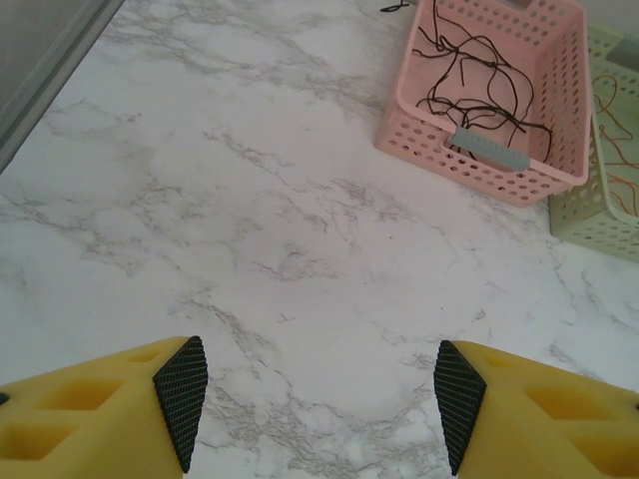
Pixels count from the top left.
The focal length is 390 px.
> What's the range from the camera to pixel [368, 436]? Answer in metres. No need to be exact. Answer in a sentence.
It's about 0.32 m away.
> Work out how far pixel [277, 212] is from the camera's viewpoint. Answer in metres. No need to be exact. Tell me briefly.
0.38 m from the camera.
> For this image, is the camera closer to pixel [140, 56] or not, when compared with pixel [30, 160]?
no
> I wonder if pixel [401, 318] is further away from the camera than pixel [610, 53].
no
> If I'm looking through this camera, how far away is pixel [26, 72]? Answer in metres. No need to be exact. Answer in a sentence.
Its depth is about 0.38 m.
